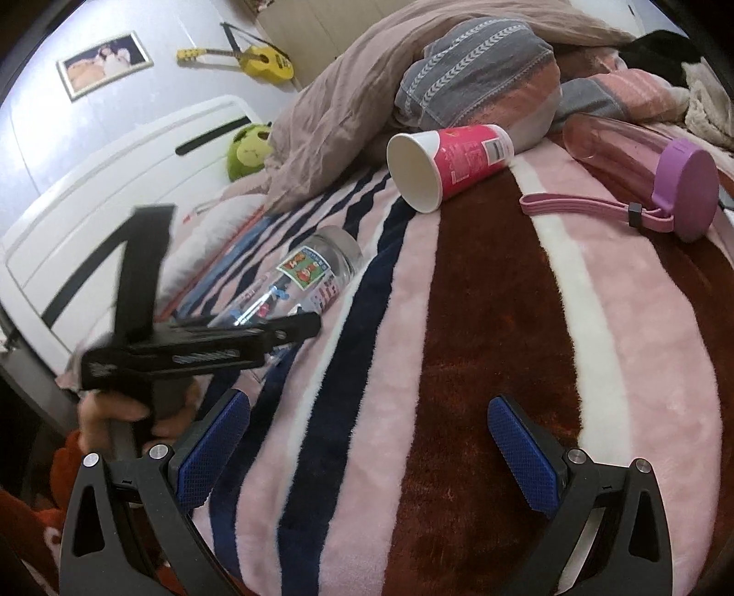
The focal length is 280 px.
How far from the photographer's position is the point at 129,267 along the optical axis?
0.367ft

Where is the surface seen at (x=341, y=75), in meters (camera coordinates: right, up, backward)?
(-0.050, 0.489, -0.427)

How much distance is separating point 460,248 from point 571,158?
0.195 m

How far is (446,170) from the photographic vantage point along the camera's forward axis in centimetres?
20.9

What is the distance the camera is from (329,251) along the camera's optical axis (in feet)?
0.753

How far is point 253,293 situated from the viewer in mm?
199

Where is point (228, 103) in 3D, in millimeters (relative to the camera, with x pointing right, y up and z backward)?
(-711, 1080, -1030)

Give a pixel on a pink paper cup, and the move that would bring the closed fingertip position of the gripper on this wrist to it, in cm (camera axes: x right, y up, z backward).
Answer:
(450, 161), offset (7.1, 16.6, -8.0)

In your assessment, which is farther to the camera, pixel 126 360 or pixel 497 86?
pixel 497 86

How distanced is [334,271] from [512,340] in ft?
0.496

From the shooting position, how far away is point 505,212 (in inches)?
7.47

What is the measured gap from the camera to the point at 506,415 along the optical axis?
0.087 m

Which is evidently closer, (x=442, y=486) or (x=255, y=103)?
(x=442, y=486)

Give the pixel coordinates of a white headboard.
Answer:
(92, 193)

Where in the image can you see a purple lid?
(661, 184)

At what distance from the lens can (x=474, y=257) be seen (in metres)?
0.172

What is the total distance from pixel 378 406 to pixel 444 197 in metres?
0.185

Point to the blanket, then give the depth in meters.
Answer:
(482, 367), 0.120 meters

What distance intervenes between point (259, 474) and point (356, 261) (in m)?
0.184

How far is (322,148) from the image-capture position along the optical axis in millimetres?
466
